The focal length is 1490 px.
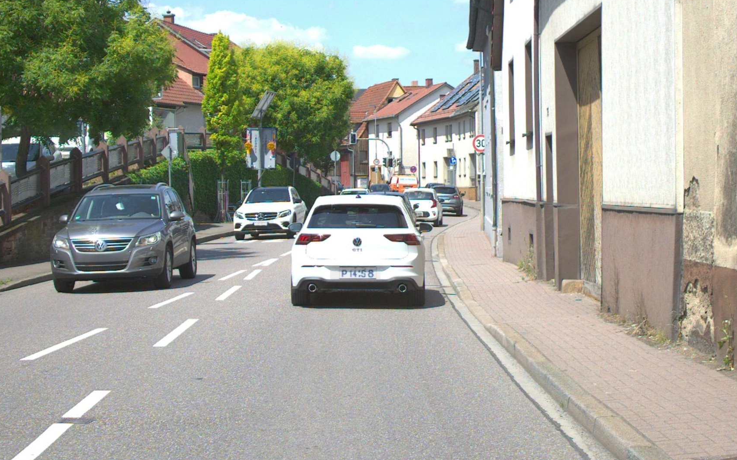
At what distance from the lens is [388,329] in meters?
16.2

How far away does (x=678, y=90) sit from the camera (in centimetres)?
1269

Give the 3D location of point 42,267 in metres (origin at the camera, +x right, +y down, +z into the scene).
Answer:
(-6.20, 0.71, 28.26)

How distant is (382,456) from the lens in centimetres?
857

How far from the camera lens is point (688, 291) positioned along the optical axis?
12.3 meters

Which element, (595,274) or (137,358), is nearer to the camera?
(137,358)

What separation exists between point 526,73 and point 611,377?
17.8 m

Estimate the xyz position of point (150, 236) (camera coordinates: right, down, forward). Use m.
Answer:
(-3.38, 0.11, 23.04)

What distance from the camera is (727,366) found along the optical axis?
11.0 meters

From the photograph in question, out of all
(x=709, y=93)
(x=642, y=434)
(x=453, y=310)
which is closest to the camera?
(x=642, y=434)

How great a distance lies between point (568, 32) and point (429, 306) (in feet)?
14.4

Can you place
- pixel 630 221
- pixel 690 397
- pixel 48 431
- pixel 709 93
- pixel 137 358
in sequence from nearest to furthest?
pixel 48 431 → pixel 690 397 → pixel 709 93 → pixel 137 358 → pixel 630 221

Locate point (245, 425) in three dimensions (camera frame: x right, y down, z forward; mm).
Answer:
(-796, 1257, 9631)

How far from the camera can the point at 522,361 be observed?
13.3m

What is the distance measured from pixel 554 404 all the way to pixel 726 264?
5.60 feet

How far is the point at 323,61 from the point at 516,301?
5716 cm

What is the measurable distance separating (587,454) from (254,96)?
52.4m

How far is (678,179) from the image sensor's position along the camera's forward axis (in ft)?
41.8

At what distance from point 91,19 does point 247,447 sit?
23593 mm

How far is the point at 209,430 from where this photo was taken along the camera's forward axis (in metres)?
9.33

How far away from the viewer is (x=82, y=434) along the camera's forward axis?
9.23m

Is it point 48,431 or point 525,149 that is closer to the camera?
point 48,431

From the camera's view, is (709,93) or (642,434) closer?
(642,434)
